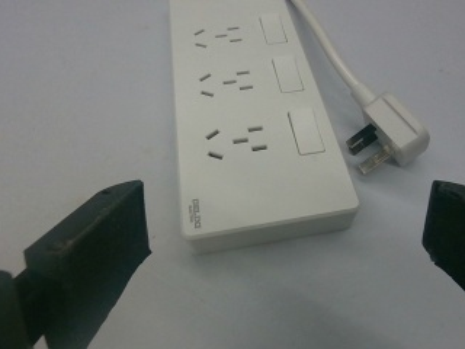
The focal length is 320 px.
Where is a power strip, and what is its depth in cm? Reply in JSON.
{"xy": [268, 188], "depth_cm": 15.5}
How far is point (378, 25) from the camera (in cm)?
25.3
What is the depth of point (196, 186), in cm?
15.6
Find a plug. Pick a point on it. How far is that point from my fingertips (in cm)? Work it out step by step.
Where the fingertips would meet: pixel (280, 192), depth ≈ 11.2 cm
Plug: pixel (393, 127), depth ≈ 16.3 cm
Ahead = object depth - fingertip depth = 16.3 - 11.2 = 5.1 cm
Right of the fingertips ≈ 6.3 cm
Down from the fingertips ≈ -3.1 cm
Distance = √(ahead² + right² + down²) = √(5.1² + 6.3² + (-3.1)²) = 8.7 cm
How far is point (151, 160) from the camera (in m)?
0.193
